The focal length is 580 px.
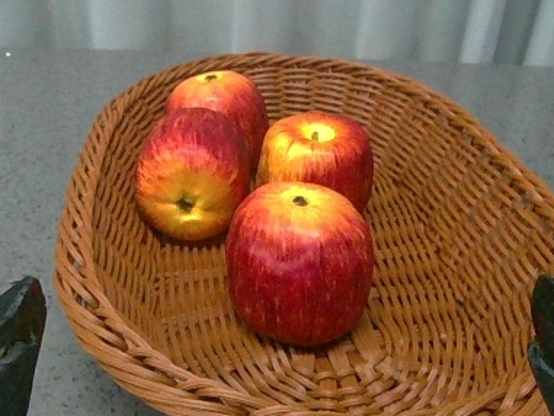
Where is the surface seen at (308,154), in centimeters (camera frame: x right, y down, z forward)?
(1.7, -2.9, 31.3)

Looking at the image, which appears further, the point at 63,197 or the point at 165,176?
the point at 63,197

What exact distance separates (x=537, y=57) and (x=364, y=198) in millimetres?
451

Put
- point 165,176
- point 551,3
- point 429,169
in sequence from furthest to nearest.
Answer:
point 551,3 → point 429,169 → point 165,176

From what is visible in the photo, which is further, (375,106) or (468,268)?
(375,106)

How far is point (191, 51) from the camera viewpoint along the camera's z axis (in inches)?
26.43

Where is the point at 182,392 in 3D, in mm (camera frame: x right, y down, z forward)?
(-29, 57, 182)

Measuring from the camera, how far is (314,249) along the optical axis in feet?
0.812

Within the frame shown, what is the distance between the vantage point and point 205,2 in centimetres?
63.5

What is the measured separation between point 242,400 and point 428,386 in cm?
11.0

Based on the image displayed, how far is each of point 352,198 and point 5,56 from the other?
47.5 centimetres

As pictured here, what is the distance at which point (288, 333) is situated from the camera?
0.263 meters

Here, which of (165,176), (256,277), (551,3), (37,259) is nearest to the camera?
(256,277)

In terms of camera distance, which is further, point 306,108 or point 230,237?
point 306,108

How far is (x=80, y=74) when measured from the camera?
574mm

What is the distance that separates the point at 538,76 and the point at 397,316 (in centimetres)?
45.5

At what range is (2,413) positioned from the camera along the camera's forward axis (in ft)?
0.271

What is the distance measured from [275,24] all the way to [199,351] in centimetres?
47.0

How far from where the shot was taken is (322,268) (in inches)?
9.75

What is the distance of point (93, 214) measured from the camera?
26.2 cm

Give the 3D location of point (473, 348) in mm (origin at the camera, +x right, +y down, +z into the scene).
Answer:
(89, 63, 278)

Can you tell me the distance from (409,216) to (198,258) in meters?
0.136

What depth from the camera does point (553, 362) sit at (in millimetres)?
97
